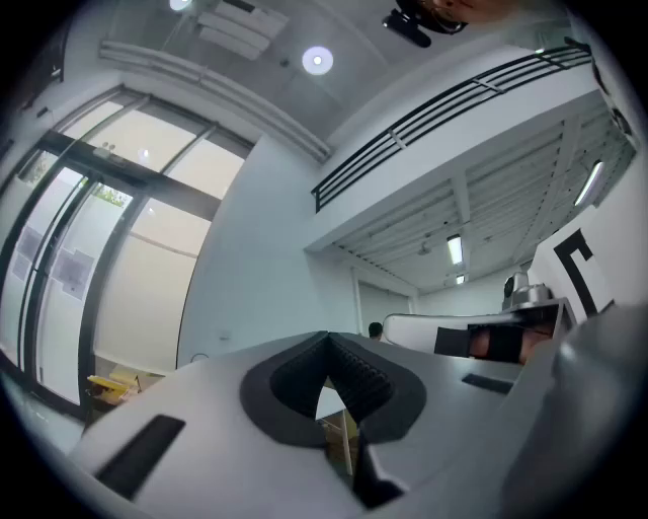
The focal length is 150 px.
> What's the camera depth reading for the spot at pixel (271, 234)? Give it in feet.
6.1ft
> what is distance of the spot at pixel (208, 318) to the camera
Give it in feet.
3.5ft
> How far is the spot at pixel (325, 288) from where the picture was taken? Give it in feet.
7.2ft
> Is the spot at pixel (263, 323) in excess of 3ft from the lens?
yes
